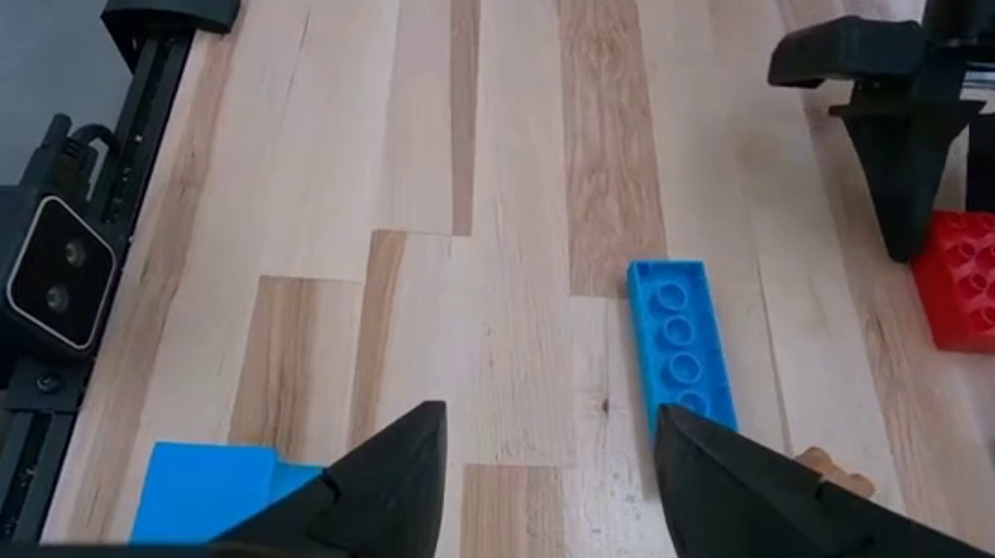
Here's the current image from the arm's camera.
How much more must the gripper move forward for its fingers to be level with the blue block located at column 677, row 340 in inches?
5.3

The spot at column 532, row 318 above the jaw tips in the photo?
yes

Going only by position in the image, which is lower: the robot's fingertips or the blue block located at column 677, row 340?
the robot's fingertips

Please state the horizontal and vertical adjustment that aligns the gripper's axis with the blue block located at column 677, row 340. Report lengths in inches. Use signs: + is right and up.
2.5, -1.5

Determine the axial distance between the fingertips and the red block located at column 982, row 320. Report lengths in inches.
5.6

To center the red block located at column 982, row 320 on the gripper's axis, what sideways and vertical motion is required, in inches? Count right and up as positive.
7.8, -1.3

